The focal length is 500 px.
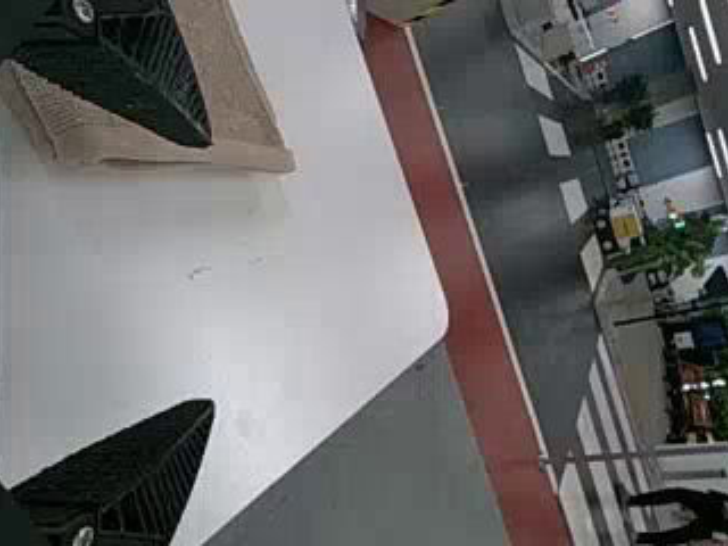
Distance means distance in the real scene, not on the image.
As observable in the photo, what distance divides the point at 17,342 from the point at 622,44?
13.78 m

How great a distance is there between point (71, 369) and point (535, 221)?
4.82 meters

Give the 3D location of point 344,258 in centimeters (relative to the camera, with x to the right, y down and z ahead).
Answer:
(-1.6, -1.3, 44.2)

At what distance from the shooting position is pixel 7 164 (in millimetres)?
244

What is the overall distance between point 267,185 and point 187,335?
140 millimetres

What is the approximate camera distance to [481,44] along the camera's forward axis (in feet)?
15.20

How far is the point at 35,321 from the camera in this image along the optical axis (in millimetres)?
235

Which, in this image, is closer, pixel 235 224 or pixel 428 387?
pixel 235 224

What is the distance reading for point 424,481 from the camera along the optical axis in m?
1.93

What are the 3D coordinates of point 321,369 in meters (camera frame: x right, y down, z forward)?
(-0.031, 0.073, 0.378)

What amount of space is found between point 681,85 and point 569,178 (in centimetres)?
655.4

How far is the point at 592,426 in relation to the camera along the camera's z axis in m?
4.47

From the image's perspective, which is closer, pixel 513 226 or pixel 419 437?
pixel 419 437

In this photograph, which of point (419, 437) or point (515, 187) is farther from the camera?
point (515, 187)

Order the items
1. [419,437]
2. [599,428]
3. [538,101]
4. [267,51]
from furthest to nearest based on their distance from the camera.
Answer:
[538,101] → [599,428] → [419,437] → [267,51]

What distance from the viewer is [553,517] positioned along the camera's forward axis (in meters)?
3.02

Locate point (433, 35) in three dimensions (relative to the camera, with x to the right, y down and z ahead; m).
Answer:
(0.498, -1.698, 3.472)

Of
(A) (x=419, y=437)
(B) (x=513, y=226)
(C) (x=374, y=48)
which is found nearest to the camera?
(A) (x=419, y=437)

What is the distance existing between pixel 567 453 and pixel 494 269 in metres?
1.59

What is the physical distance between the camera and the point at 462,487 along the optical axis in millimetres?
2164

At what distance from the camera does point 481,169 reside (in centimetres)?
360.6

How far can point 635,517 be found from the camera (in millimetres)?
4931

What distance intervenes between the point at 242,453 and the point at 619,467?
18.855 feet
